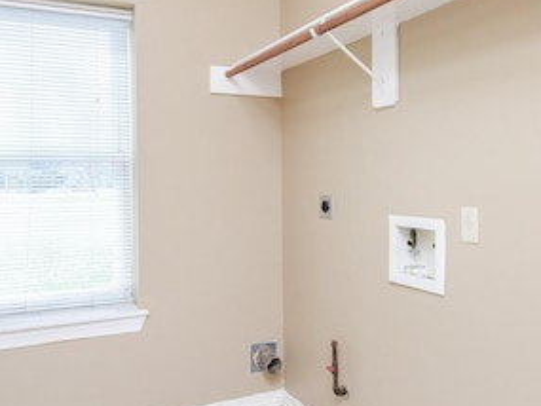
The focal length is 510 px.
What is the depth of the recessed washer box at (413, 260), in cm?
186.4
